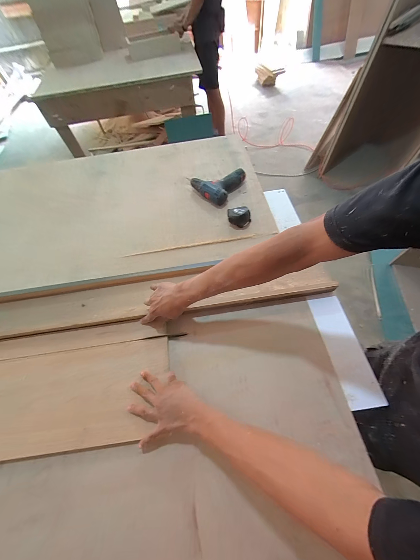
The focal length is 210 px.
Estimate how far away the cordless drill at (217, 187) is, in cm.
81.0
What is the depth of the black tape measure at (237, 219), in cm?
71.8
